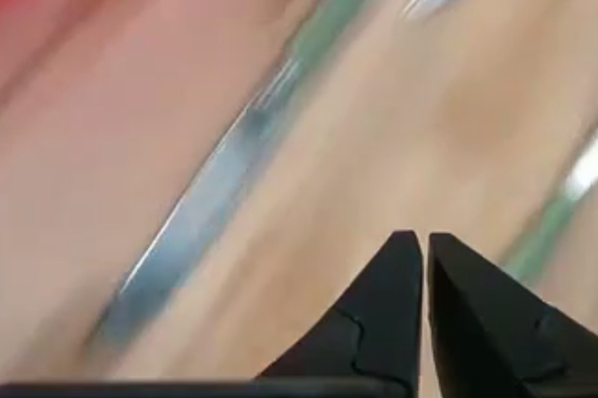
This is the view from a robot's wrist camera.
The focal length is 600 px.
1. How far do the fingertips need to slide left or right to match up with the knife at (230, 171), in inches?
2.6 to the left
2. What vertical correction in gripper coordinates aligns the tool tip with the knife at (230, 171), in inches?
1.3 down
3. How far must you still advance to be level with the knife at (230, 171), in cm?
12.3
